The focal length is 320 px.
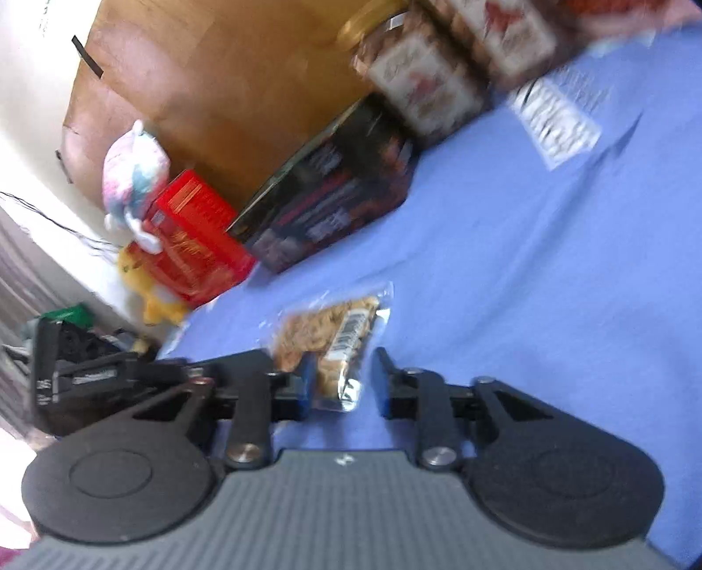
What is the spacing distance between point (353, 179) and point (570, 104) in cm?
18.5

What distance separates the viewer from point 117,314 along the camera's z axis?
75.5cm

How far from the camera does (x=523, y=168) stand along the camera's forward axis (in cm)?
17.2

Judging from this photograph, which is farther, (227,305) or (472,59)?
(227,305)

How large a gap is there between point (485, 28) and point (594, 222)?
21.6cm

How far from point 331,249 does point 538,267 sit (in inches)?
8.71

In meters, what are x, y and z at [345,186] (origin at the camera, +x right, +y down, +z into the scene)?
(-0.005, -0.084, 0.273)

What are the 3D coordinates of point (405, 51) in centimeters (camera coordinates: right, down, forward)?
(5.2, -21.7, 24.7)

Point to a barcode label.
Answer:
(338,347)

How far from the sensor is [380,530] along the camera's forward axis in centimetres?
3.9

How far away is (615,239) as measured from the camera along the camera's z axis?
0.327 ft

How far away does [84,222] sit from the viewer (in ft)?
2.337

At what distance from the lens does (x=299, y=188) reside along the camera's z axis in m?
0.288

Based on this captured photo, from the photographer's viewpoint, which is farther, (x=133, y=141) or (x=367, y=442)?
(x=133, y=141)

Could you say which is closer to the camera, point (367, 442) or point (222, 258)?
point (367, 442)

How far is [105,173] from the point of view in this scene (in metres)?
0.405

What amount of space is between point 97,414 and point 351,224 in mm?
256

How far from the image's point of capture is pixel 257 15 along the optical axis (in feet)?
1.001
